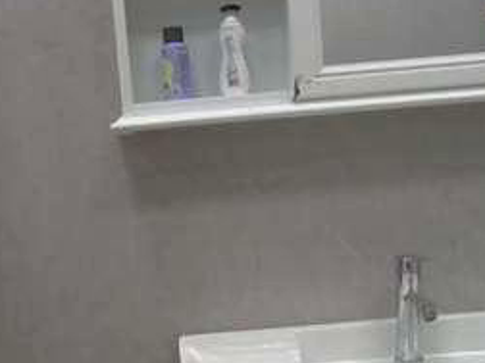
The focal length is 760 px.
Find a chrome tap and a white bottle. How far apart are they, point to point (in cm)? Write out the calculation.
Chrome tap: pixel (416, 310), depth: about 127.7 cm
White bottle: pixel (233, 70), depth: about 122.8 cm
Offset across the image: about 50.2 cm
Depth offset = 127.7 - 122.8 = 4.9 cm
Distance = sqrt(offset across the image^2 + depth offset^2) = sqrt(50.2^2 + 4.9^2) = 50.4 cm
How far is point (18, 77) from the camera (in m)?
1.32
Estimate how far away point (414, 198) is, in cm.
132.9
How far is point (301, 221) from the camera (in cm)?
134.0
